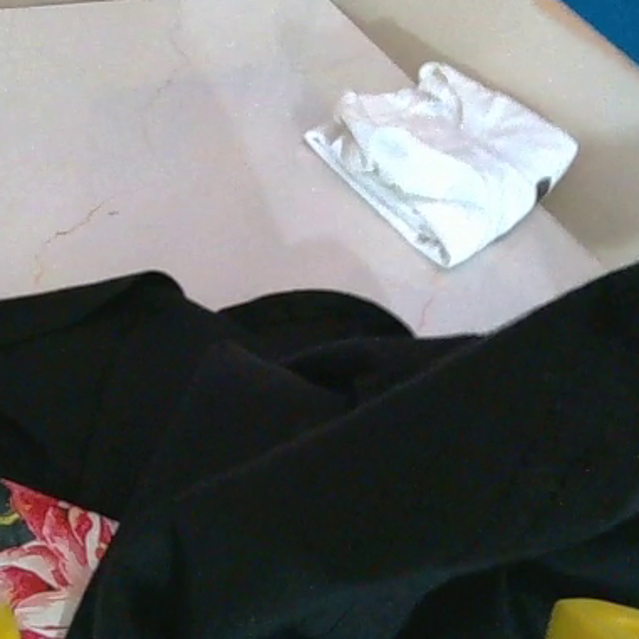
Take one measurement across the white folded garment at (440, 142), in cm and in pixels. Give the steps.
Actual span ≈ 16.2 cm
Opposite edges: (387, 93), (523, 221)
Span in pixels = √((523 - 387)² + (221 - 93)²) = 187 px
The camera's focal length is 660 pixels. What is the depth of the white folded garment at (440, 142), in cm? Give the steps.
Distance from the camera = focal length · actual span / span in pixels = 660 · 16.2 / 187 = 57.2 cm
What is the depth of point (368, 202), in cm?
54.9
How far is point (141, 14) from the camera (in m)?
0.585
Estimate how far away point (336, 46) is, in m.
0.674
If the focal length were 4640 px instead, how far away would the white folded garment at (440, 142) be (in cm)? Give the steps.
Distance from the camera = focal length · actual span / span in pixels = 4640 · 16.2 / 187 = 402.0 cm
